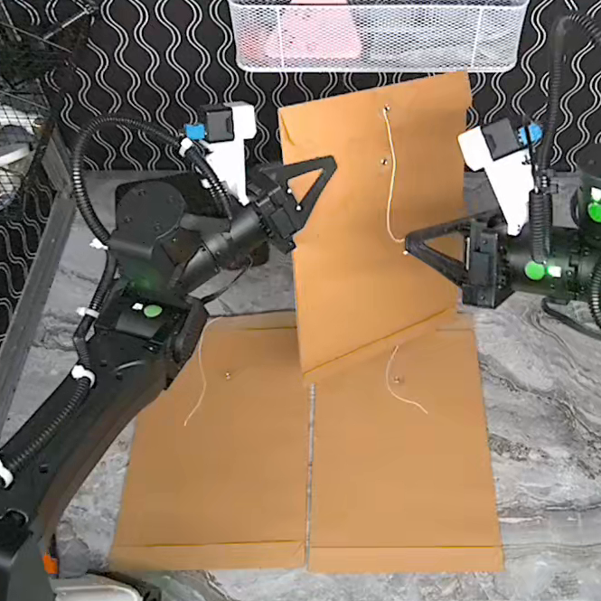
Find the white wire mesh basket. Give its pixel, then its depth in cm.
(476, 14), 86.3 cm
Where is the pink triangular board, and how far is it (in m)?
(318, 23), 0.880 m
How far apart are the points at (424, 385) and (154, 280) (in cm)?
50.1
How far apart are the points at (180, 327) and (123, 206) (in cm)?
11.5
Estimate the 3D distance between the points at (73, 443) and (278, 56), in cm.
59.8
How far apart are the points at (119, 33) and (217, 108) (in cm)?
55.3
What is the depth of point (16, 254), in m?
1.106
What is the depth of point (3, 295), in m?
1.067
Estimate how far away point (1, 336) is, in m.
1.055
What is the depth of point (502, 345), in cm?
100.8
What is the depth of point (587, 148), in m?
1.220
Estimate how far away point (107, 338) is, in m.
0.564
